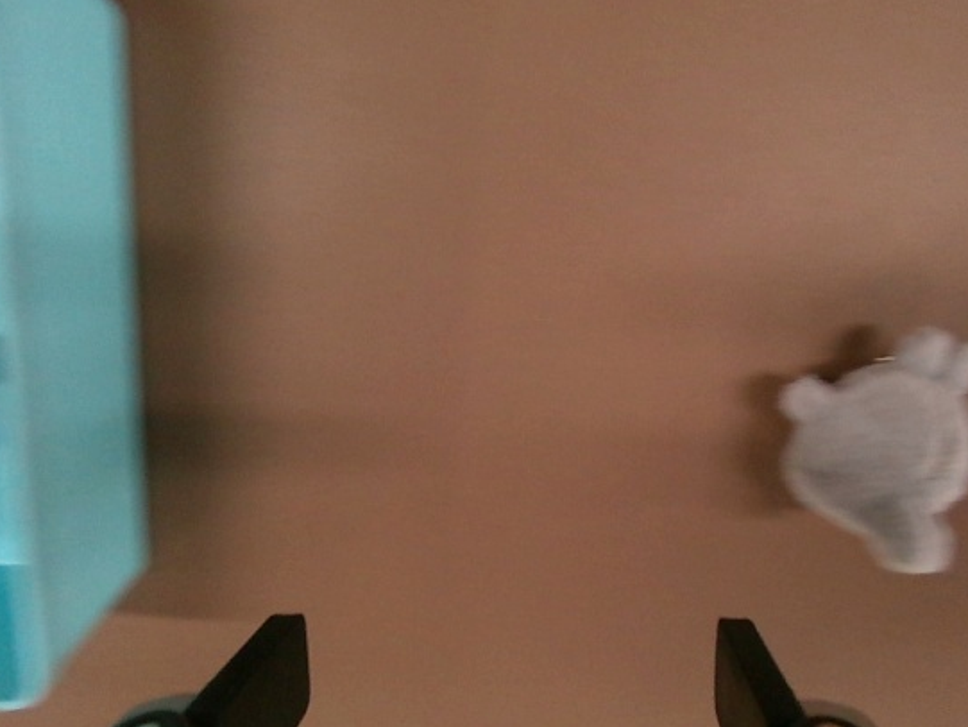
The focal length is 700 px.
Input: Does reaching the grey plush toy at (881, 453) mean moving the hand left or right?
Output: right
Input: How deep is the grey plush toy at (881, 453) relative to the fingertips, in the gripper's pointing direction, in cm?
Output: 17.3cm
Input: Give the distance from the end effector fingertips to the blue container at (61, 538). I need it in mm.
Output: 254mm
